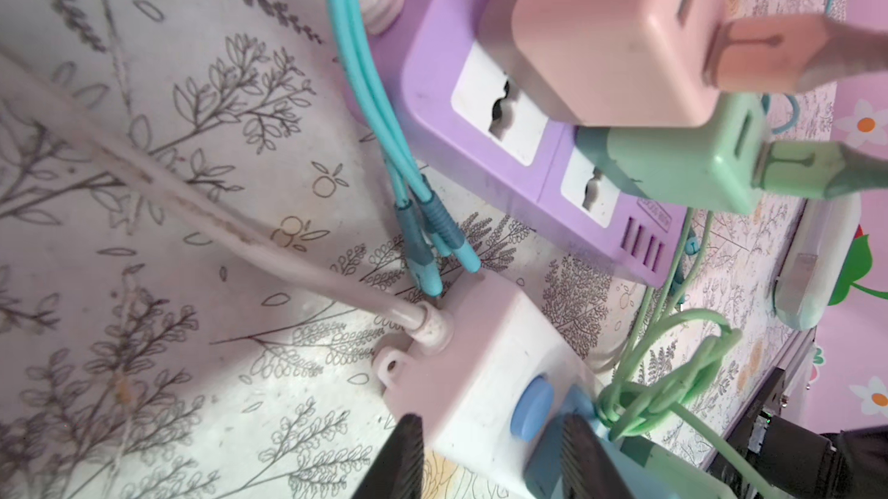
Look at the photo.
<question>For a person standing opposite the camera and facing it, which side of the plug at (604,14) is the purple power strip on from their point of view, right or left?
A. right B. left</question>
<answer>A</answer>
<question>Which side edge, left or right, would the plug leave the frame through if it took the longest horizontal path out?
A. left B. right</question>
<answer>A</answer>
